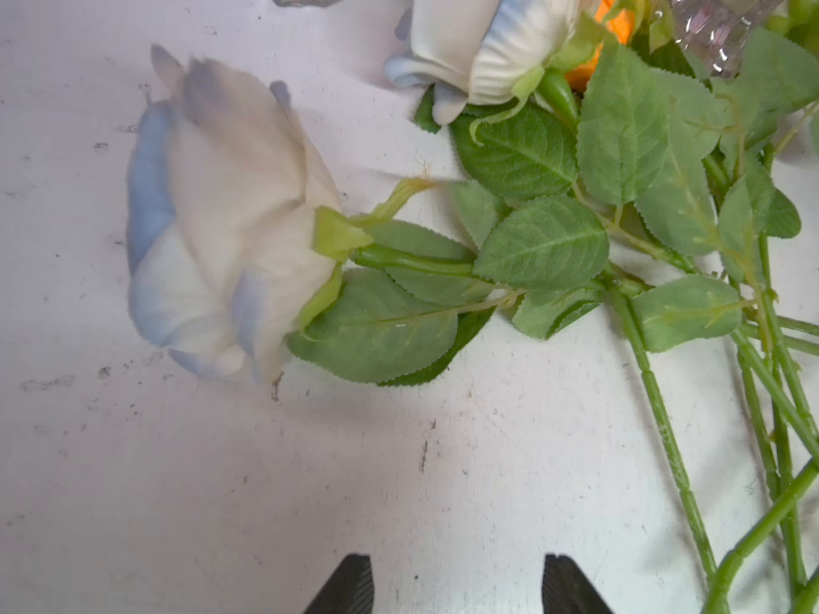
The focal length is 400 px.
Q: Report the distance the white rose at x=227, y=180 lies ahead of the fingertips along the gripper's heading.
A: Around 3 cm to go.
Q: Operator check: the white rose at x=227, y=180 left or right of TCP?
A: Hmm, left.
